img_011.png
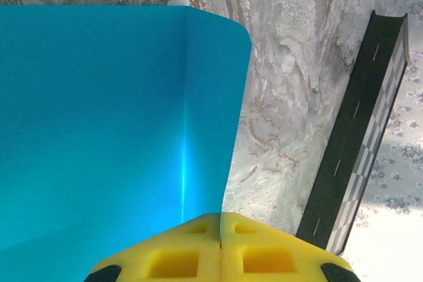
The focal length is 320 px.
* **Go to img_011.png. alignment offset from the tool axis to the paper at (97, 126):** Left 5 cm / up 1 cm.
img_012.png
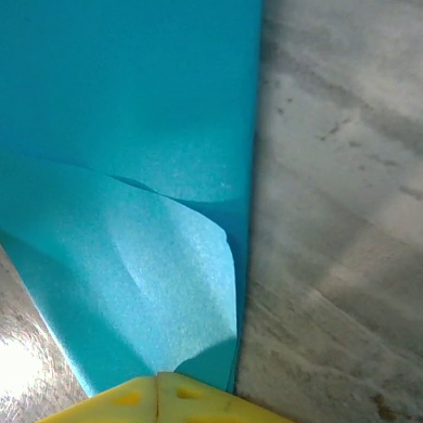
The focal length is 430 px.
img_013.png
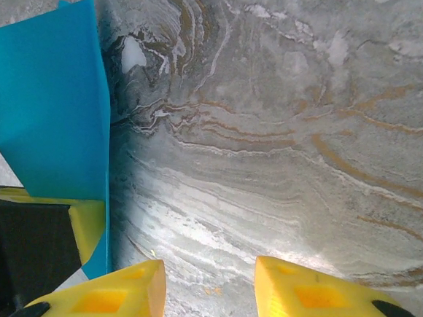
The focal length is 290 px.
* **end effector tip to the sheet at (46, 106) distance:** 13 cm.
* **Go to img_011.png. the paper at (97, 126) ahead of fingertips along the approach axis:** 4 cm.
